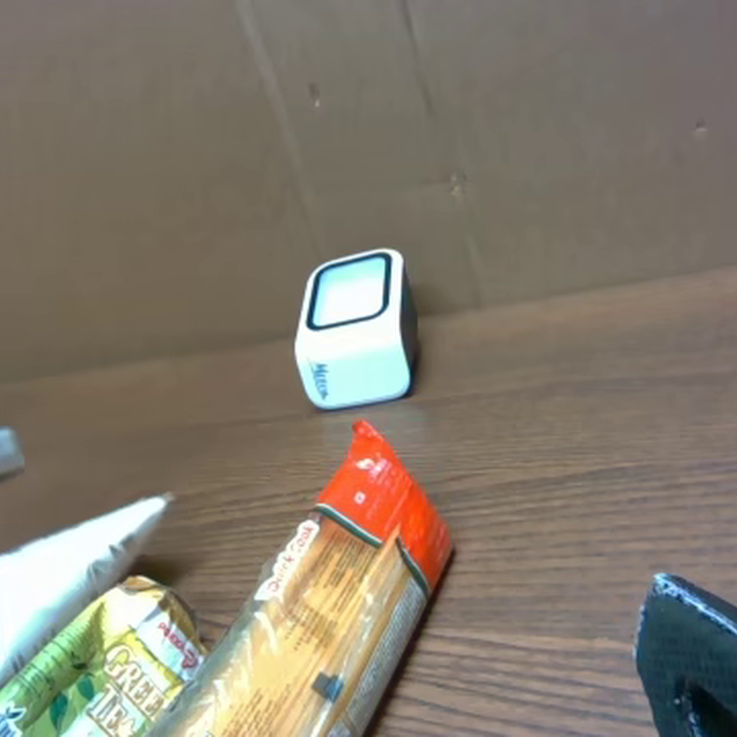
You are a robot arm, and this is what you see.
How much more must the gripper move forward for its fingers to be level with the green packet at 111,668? 6.1 in
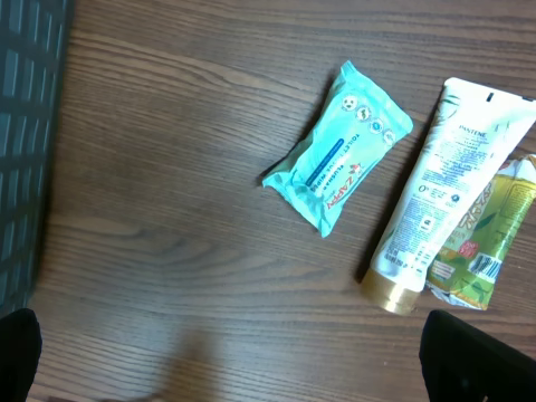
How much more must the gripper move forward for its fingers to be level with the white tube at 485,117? 9.4 in
